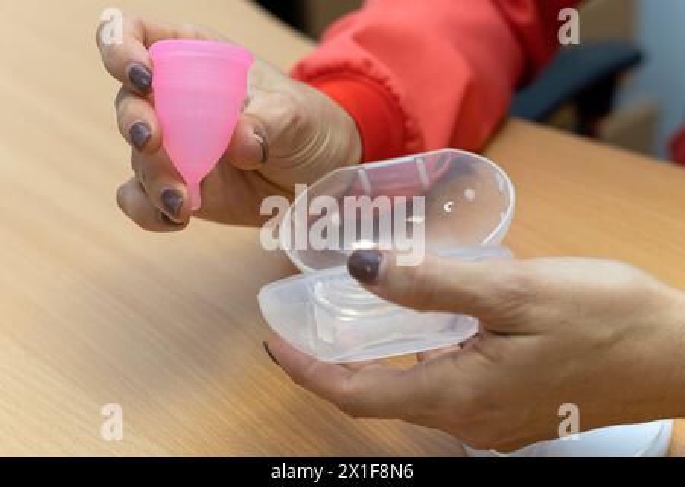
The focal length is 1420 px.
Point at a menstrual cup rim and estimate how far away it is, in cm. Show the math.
Location: (200, 49)
Edge pixels: (149, 47), (251, 55)
Span in the image = sqrt((251 - 149)^2 + (55 - 47)^2) = 102 px
Actual span: about 4.2 cm
Distance from the camera = focal length * actual span / span in the image = 1420 * 4.2 / 102 = 58.5 cm
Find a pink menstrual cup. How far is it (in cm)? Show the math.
Location: (198, 102)
Edge pixels: (194, 210), (201, 41)
Span in the image = sqrt((201 - 194)^2 + (210 - 41)^2) = 169 px
Actual span: about 7.1 cm
Distance from the camera = focal length * actual span / span in the image = 1420 * 7.1 / 169 = 59.7 cm
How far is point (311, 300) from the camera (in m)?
0.623
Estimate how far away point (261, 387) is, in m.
0.661
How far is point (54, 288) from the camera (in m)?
0.708
